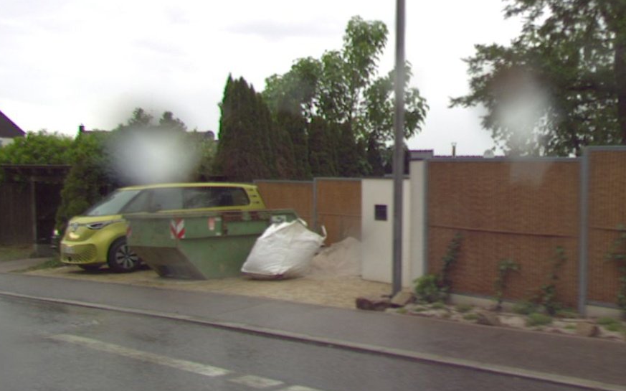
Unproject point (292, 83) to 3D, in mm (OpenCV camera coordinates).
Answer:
(-750, -4280, 28798)

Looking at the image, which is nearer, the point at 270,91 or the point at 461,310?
the point at 461,310

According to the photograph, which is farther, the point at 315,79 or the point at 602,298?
the point at 315,79

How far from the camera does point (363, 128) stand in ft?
113

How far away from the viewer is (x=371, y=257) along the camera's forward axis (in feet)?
41.9

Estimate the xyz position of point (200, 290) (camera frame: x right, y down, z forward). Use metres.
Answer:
(-1.70, 1.44, 11.55)

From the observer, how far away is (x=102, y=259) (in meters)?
15.9

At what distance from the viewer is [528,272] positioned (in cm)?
856

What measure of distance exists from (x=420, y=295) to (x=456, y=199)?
1.36 meters

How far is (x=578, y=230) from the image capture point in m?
8.00

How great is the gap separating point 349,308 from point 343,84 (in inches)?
799

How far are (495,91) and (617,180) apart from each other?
9.58m

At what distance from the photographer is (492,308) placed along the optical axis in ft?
28.4

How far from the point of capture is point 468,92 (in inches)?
658

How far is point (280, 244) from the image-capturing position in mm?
13309

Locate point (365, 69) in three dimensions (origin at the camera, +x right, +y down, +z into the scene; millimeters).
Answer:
(2458, -5656, 33212)

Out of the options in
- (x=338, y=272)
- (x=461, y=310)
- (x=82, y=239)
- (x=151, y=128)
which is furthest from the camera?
(x=151, y=128)

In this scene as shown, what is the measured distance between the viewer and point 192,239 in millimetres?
13597

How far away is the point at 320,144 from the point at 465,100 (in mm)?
10682

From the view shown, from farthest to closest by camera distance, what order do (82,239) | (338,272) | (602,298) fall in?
(82,239) → (338,272) → (602,298)

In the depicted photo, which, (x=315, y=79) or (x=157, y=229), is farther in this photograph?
(x=315, y=79)

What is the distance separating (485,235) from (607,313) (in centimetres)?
199

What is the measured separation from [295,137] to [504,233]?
1743 cm
